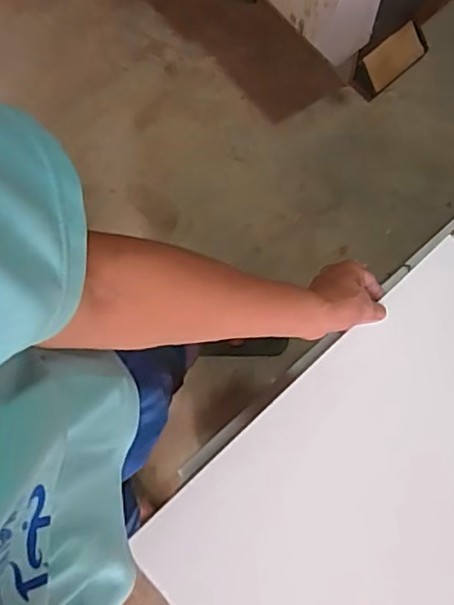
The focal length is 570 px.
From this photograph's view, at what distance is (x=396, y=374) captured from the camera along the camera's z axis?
618mm

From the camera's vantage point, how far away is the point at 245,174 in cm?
138.0

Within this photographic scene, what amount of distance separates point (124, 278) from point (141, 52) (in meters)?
1.247

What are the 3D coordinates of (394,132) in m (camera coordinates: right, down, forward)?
(0.407, -0.416, 1.290)

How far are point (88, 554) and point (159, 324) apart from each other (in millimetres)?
179

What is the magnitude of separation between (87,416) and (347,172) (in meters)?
1.021

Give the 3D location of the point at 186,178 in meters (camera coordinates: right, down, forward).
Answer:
(-0.091, -0.314, 1.411)

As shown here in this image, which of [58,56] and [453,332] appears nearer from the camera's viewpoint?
[453,332]

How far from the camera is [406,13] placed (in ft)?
3.786

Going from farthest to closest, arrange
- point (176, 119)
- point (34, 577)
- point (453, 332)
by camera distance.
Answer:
point (176, 119), point (453, 332), point (34, 577)

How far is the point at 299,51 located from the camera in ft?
4.337

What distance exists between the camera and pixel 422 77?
1.270m

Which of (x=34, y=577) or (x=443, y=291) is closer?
(x=34, y=577)

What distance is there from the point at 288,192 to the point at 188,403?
534 millimetres

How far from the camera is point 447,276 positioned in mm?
625

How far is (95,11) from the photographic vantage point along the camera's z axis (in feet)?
4.855

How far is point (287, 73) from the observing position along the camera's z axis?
1.333 metres

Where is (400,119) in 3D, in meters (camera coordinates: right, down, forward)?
(0.422, -0.447, 1.287)

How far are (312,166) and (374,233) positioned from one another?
0.223 meters

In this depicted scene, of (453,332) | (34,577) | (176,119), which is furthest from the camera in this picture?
(176,119)

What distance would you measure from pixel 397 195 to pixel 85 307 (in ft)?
3.539

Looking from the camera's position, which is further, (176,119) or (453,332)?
(176,119)

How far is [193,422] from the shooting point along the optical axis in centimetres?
122.3
